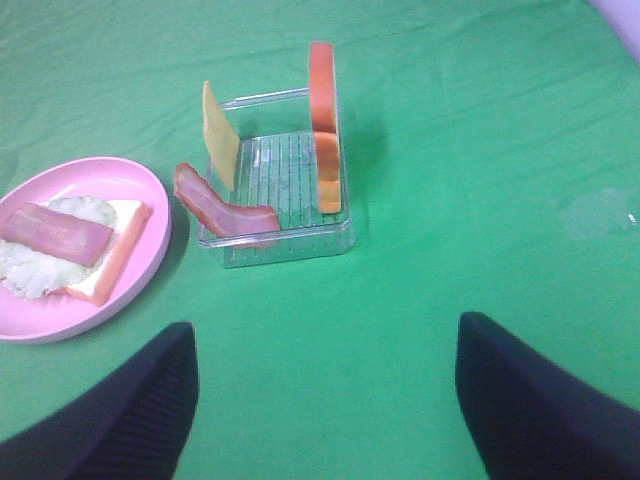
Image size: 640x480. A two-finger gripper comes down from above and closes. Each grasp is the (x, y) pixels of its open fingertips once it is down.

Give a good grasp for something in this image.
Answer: [[179, 207], [274, 175]]

